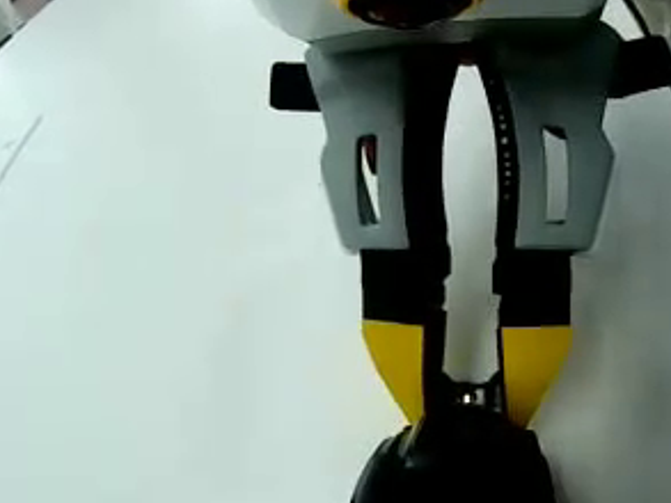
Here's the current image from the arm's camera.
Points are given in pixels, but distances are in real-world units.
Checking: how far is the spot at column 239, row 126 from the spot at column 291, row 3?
The distance from the spot at column 239, row 126 to the spot at column 291, row 3 is 23.1cm.
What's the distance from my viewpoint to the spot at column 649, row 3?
In this image, the depth of the spot at column 649, row 3 is roughly 146.7cm.
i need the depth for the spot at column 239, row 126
The spot at column 239, row 126 has a depth from the camera of 30.8cm.
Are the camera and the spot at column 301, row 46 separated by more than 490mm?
no
